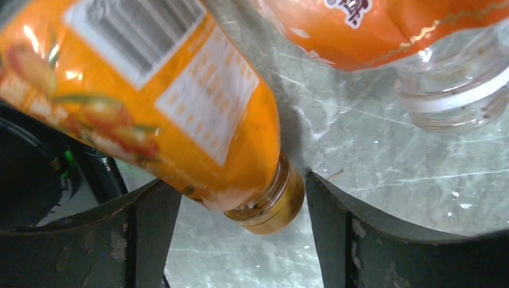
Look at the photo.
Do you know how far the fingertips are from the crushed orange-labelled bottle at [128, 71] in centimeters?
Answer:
10.0
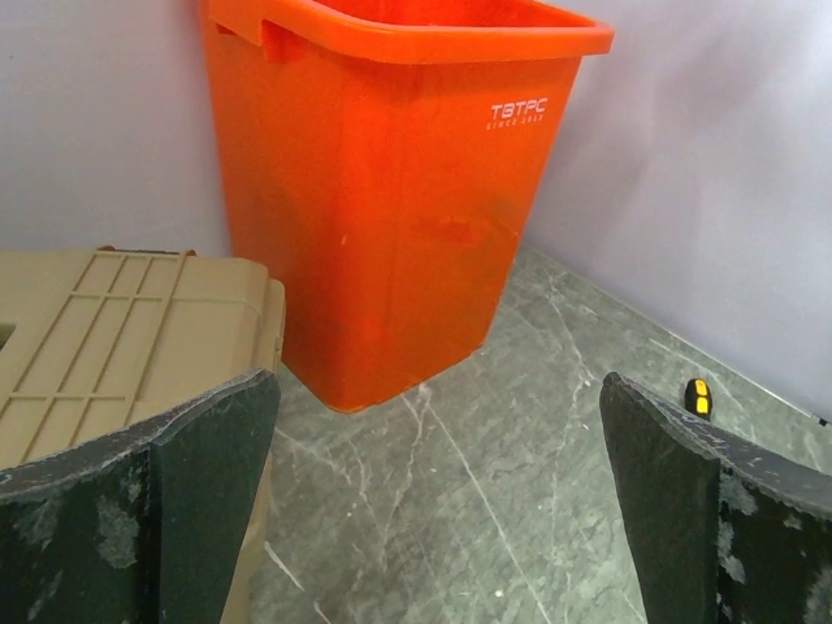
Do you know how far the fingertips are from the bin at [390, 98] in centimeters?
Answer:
28.2
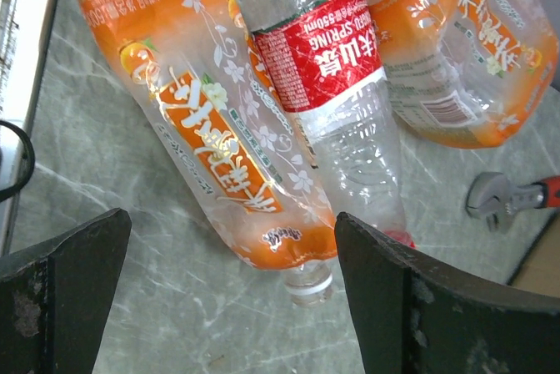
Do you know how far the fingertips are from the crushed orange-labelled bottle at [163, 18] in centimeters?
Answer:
8.6
